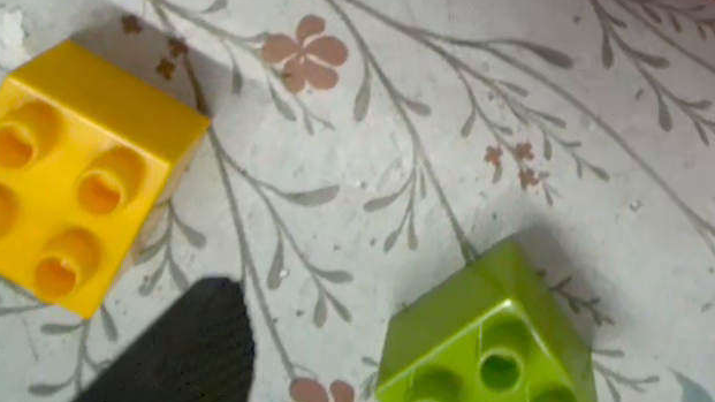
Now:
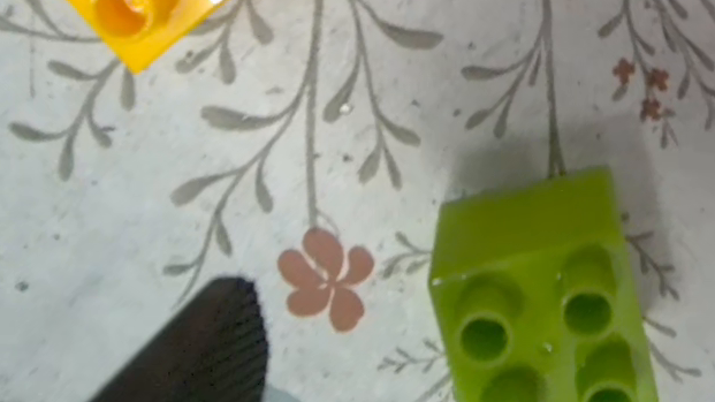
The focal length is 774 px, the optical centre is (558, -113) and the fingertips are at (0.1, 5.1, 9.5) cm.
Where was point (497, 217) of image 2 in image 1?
[427, 315]
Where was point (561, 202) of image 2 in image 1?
[470, 284]
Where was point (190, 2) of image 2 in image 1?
[110, 247]
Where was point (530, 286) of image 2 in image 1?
[457, 366]
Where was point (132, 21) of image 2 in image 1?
[69, 279]
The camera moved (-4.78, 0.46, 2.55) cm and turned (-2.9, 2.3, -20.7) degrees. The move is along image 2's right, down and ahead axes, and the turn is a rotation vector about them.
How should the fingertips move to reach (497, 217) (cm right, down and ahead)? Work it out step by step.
Match in image 1: (427, 315)
Lens distortion: small
Corrected for the turn = (427, 315) rotated by (2.9, -2.3, 20.7) degrees = (264, 193)
Parallax in x = 264 − 497 = -233 px
Pixels from centre = 264 − 558 = -294 px
Depth = (focal length × move right − pixels from centre × move ahead) / parallax = (774 × (-4.78) − (-294) × 2.55) / (-233) = (-3699.72 − (-749.7)) / (-233) = -2950.02 / (-233) = 12.7 cm
Right of the camera ≈ -1.0 cm
Down from the camera ≈ 5.0 cm
From the fingertips = (right, down, depth) − fingertips = (-1.0, 5.0, 12.7) − (0.1, 5.1, 9.5) = (-1.1, -0.1, 3.2) cm
Would the fingertips close on that exact spot? no
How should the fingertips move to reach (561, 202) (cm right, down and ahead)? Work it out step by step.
Match in image 1: (470, 284)
Lens distortion: small
Corrected for the turn = (470, 284) rotated by (2.9, -2.3, 20.7) degrees = (315, 179)
Parallax in x = 315 − 561 = -246 px
Pixels from centre = 315 − 558 = -243 px
Depth = (focal length × move right − pixels from centre × move ahead) / parallax = (774 × (-4.78) − (-243) × 2.55) / (-246) = (-3699.72 − (-619.65)) / (-246) = -3080.07 / (-246) = 12.5 cm
Right of the camera ≈ 0.0 cm
Down from the camera ≈ 4.7 cm
From the fingertips = (right, down, depth) − fingertips = (0.0, 4.7, 12.5) − (0.1, 5.1, 9.5) = (-0.1, -0.4, 3.0) cm
Would the fingertips close on that exact spot? no
